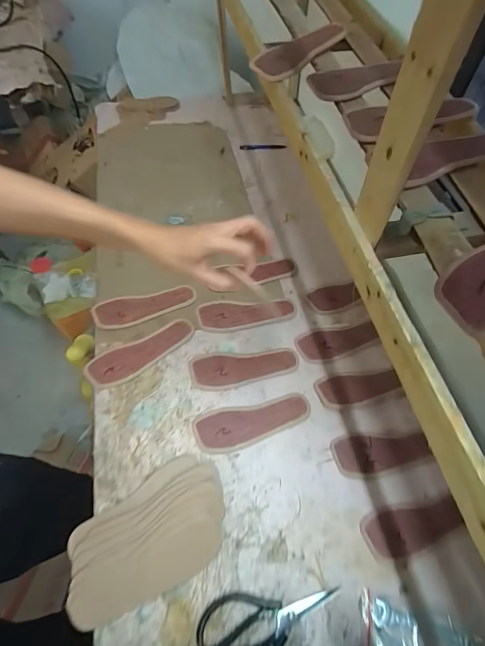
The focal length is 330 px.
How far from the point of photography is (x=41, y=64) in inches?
44.49

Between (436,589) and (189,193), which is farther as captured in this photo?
(189,193)

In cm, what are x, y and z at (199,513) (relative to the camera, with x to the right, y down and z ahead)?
(-5.7, 26.5, 47.0)

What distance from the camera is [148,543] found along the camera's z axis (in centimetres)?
46.1

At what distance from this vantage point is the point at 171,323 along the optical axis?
0.661m

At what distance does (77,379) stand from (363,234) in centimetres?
129.4

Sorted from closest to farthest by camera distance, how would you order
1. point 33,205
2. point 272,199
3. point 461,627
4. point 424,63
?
point 424,63
point 33,205
point 461,627
point 272,199

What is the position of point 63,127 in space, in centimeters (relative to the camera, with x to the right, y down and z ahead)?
(-68.1, -75.7, 135.7)

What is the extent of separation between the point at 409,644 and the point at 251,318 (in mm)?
533

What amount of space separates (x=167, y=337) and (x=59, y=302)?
2.028 feet

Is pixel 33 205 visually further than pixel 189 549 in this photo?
No

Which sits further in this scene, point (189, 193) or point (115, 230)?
point (189, 193)

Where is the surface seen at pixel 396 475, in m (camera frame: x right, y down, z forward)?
(0.247, 0.243, 0.508)

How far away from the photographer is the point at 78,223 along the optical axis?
15.18 inches

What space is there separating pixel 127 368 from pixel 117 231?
29.6 cm

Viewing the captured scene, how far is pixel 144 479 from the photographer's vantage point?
0.529 metres

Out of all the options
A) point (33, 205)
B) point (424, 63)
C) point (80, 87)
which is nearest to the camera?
point (424, 63)

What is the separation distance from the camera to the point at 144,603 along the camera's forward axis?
17.92 inches

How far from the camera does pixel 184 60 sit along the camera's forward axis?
1273 millimetres

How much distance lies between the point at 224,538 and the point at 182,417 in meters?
0.192

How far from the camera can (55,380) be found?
1344mm

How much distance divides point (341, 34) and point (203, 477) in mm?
717

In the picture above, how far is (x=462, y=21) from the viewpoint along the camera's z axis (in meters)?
0.167
